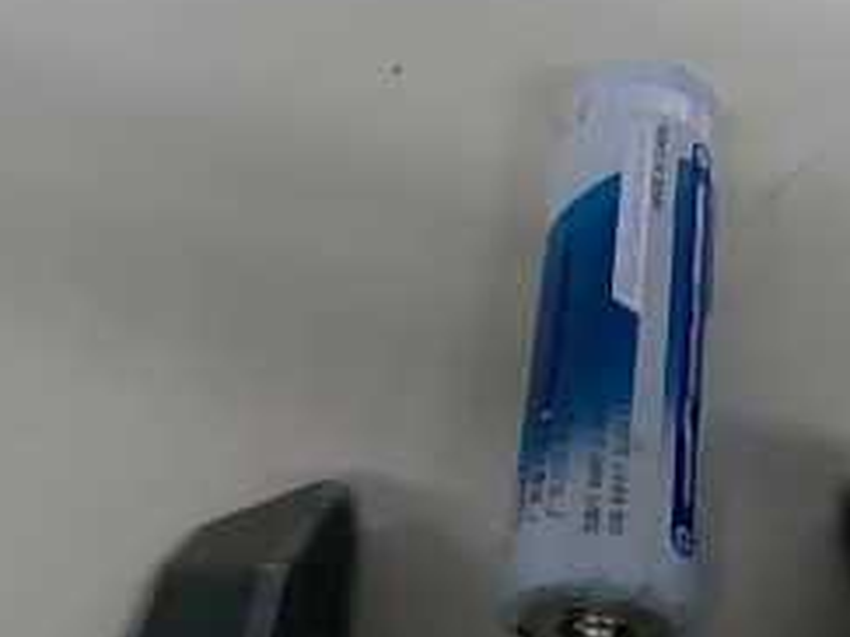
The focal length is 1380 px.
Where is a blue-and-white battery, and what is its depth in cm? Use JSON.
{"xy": [596, 582], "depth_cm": 9.2}
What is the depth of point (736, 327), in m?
0.118
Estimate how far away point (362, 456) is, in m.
0.112
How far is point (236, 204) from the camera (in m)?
0.126
